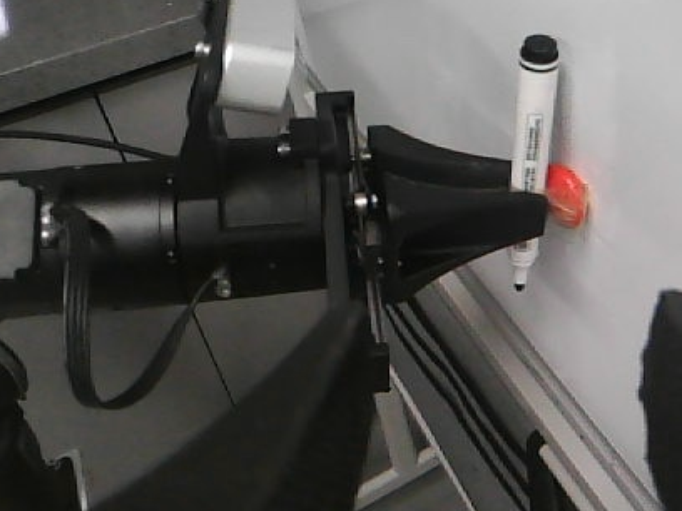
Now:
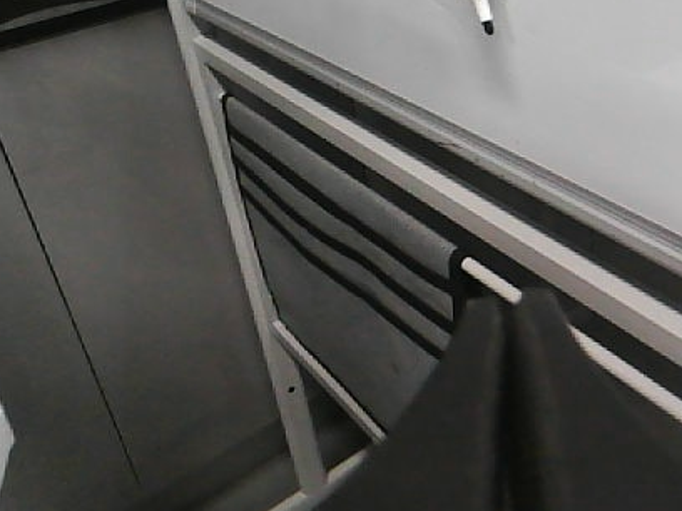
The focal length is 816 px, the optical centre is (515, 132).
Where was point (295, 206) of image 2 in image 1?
hidden
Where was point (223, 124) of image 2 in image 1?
hidden
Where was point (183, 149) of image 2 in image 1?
hidden
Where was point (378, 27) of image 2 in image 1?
hidden
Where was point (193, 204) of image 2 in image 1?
hidden
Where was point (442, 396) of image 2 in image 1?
on the gripper
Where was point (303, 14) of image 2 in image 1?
hidden
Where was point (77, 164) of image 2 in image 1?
hidden
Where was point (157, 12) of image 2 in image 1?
hidden
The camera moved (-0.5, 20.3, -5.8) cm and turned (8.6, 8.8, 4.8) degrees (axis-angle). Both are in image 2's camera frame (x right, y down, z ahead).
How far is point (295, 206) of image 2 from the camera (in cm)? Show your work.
Match in image 1: hidden, so can't triangulate
Depth by eye ≈ 76.2 cm
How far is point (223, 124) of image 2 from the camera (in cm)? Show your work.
Match in image 1: hidden, so can't triangulate
Depth by eye ≈ 87.1 cm
